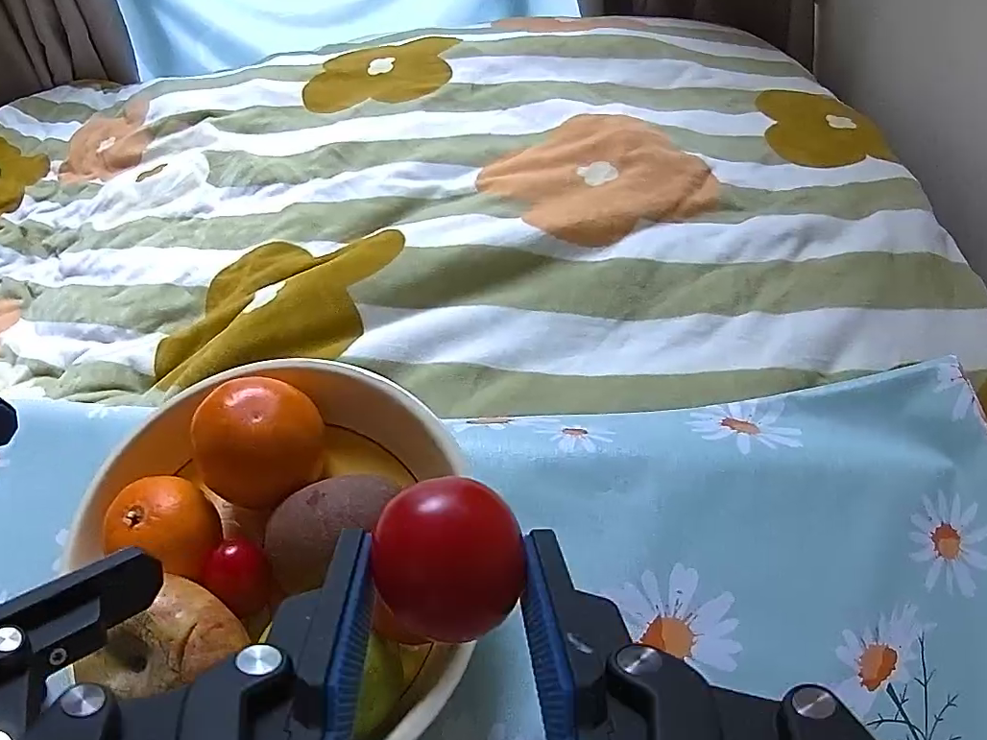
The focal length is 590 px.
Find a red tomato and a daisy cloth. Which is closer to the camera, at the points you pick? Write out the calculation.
Red tomato: pixel (448, 557), depth ~ 10.5 cm
Daisy cloth: pixel (827, 535), depth ~ 21.7 cm
Depths: 10.5 < 21.7
Closer to the camera: red tomato
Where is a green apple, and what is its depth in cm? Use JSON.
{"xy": [384, 669], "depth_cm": 18.1}
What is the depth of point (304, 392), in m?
0.276
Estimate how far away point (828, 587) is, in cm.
20.4
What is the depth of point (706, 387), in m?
0.475
